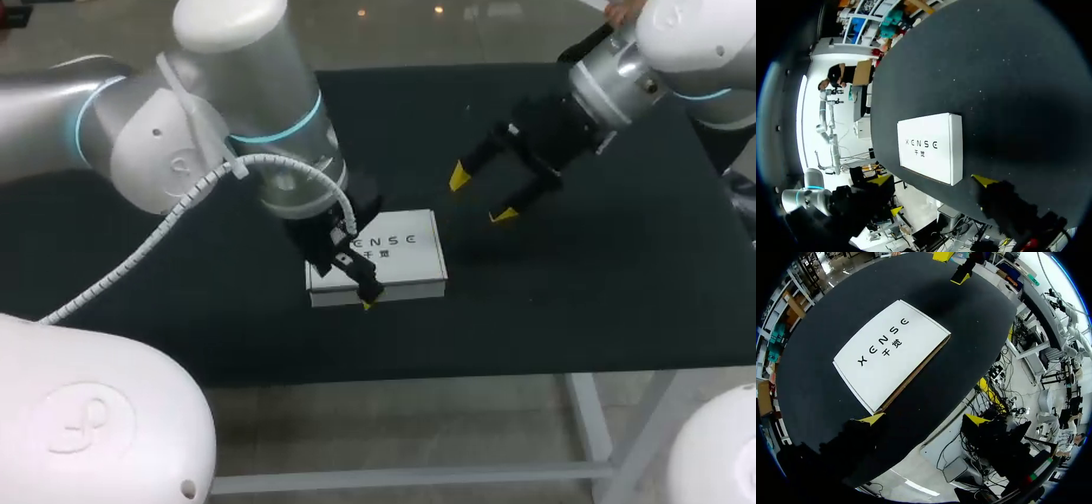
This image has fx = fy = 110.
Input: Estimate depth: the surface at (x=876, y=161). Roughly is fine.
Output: 1760 millimetres
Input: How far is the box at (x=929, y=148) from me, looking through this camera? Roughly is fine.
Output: 245 millimetres
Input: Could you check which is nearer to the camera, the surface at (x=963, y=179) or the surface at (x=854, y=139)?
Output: the surface at (x=963, y=179)
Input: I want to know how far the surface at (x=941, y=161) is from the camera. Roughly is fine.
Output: 223 millimetres
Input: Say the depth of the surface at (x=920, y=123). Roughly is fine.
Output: 260 millimetres
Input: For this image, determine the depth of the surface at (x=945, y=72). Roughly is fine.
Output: 240 millimetres
